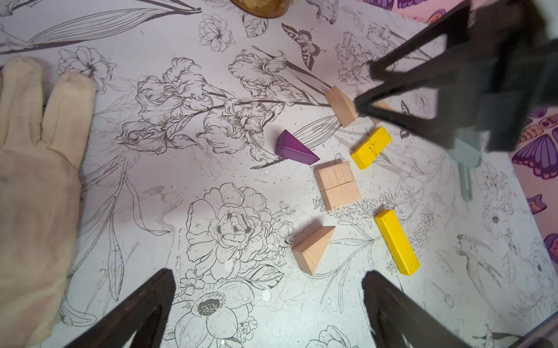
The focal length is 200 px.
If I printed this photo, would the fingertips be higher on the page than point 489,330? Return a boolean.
True.
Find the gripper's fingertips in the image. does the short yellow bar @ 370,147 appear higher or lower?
In the image, the short yellow bar @ 370,147 appears higher than the gripper's fingertips.
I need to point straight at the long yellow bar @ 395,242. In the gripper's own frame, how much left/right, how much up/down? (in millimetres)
To line the gripper up with the long yellow bar @ 395,242 in its own frame, it should move 196 mm right and 142 mm down.
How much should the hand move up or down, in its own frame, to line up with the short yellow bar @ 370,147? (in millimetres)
For the arm to point straight at the short yellow bar @ 370,147, its up/down shift in the tool frame is 30 mm down.
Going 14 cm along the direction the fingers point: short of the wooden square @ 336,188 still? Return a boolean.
true
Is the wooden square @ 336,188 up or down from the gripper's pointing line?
To aim directly at the wooden square @ 336,188, the end effector must shift, in its own frame, down.
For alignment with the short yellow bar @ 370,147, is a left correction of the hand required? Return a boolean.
false
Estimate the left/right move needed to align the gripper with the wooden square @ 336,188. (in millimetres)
Roughly 100 mm right for the wooden square @ 336,188.
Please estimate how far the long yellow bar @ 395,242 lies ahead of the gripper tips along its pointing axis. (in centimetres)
The long yellow bar @ 395,242 is 16.1 cm ahead.
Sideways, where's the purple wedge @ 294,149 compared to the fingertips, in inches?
My estimate is 1.3 in right.
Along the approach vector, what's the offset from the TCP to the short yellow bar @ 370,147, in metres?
0.255 m.
